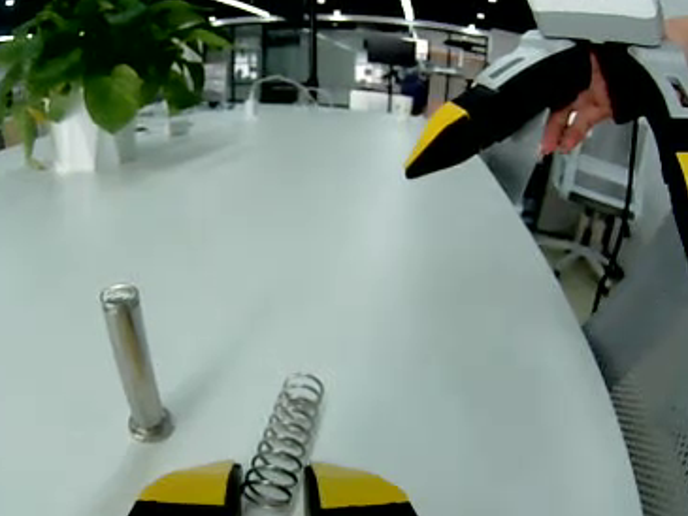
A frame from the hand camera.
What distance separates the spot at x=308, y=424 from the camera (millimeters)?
136 mm.
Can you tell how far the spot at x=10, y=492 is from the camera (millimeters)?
80 mm.
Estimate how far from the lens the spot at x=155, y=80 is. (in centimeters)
46.7 cm.
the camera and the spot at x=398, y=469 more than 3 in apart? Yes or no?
Yes.
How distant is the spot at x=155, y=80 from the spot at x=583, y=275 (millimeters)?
2597 mm.
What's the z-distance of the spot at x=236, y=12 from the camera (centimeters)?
518.7 cm.
